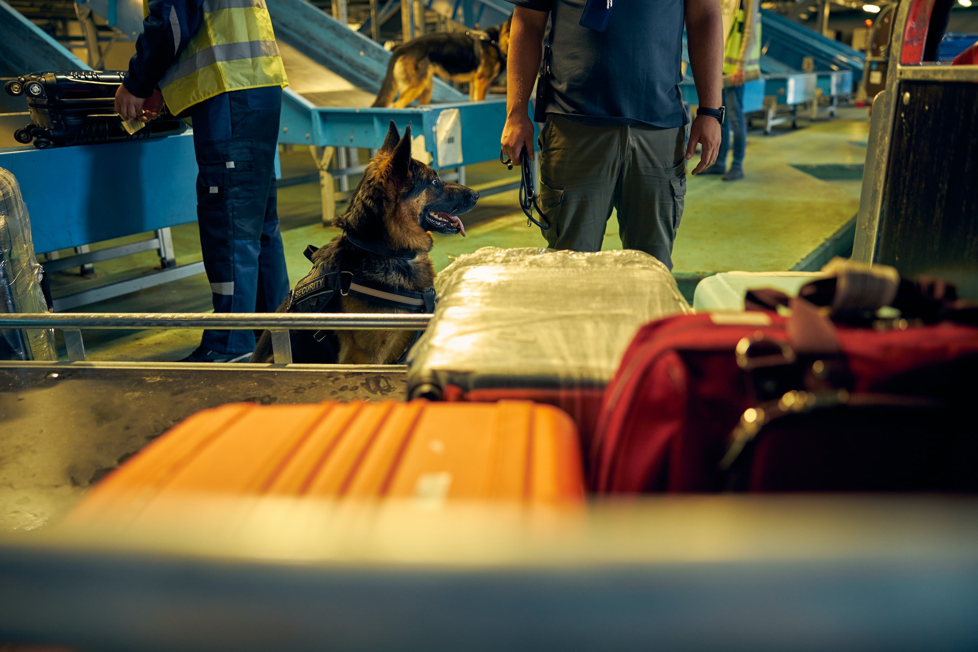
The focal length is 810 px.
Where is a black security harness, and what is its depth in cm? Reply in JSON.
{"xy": [358, 287], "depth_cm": 220.8}
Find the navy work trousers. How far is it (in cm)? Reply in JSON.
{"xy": [238, 208], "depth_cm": 261.1}
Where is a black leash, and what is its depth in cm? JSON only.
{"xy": [526, 189], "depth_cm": 216.0}
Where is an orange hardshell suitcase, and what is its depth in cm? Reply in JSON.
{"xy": [358, 454], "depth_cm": 103.8}
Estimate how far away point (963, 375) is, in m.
0.924
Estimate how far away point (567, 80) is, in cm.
207.2
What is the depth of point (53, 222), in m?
2.881
